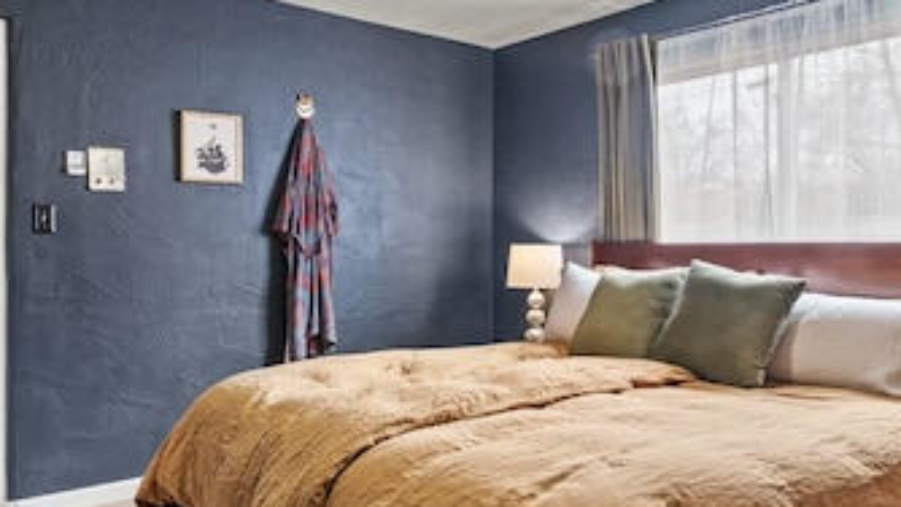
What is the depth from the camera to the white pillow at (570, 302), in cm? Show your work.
Edge pixels: (584, 266), (552, 341)
Physical span across the view ≈ 37.6 cm
Span in the image = √((584 − 552)² + (341 − 266)²) = 82 px
Focal length ≈ 790 px
Depth = focal length × physical span / span in the image = 790 × 37.6 / 82 = 362.2 cm
